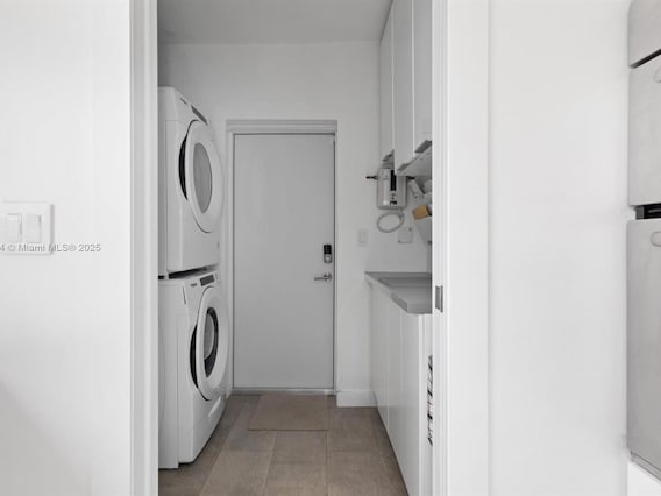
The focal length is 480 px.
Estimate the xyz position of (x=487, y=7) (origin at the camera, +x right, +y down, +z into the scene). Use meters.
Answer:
(0.37, -0.57, 1.13)

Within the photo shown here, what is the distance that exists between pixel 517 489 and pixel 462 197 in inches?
28.2

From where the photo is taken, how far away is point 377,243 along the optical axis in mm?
3404

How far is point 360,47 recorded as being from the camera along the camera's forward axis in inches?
133

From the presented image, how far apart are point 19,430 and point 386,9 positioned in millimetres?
2762

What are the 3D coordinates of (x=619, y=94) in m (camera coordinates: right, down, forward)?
(0.70, -0.37, 1.18)

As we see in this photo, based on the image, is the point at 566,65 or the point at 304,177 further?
the point at 304,177

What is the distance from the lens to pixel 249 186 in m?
3.60

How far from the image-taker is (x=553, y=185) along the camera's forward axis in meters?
1.17

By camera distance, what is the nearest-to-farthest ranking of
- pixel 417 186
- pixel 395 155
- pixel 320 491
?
pixel 320 491, pixel 395 155, pixel 417 186

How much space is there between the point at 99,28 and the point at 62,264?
56cm

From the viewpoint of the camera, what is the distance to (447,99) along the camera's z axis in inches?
44.7

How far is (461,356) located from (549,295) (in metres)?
0.27

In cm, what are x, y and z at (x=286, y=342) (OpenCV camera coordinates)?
(-33, 72, 362)

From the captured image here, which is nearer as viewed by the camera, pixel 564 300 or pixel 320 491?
pixel 564 300

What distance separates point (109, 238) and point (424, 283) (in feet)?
6.19

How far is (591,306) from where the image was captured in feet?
3.85

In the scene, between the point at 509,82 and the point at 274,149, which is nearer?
the point at 509,82

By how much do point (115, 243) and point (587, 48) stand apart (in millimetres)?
1223

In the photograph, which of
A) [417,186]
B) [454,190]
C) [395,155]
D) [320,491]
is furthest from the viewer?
[417,186]

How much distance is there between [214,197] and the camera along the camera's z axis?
2.86m

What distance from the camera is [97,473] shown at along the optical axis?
1.11 metres

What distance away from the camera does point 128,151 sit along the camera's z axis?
1.10m
